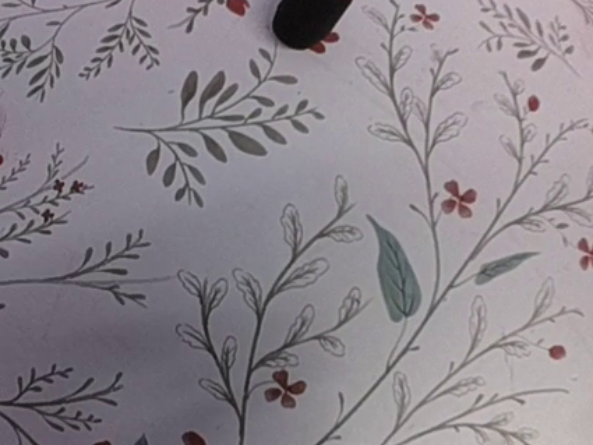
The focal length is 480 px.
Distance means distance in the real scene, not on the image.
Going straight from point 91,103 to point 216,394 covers 10 centimeters.
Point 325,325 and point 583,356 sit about 10 centimeters from each other.
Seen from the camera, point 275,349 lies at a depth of 14 centimeters.
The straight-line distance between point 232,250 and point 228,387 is 4 centimeters.
